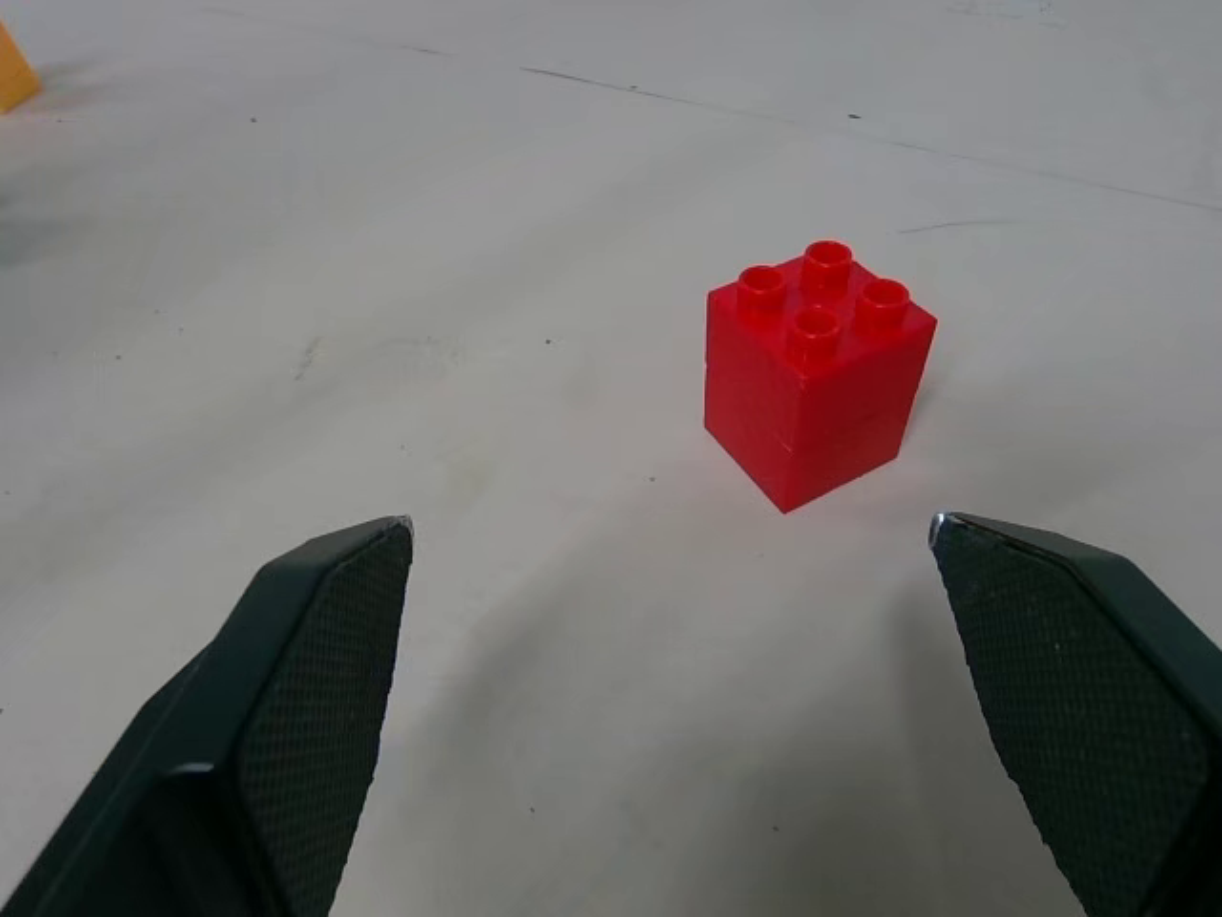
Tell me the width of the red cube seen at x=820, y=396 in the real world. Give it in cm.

4.8

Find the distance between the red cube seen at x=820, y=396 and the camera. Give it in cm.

13.0

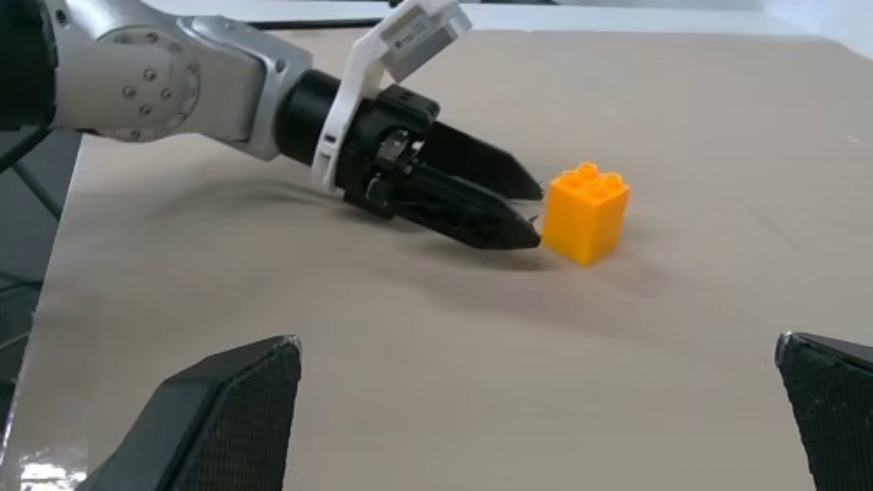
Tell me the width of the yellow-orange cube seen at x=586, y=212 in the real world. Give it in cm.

4.5

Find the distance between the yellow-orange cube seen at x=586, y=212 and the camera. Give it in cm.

34.9

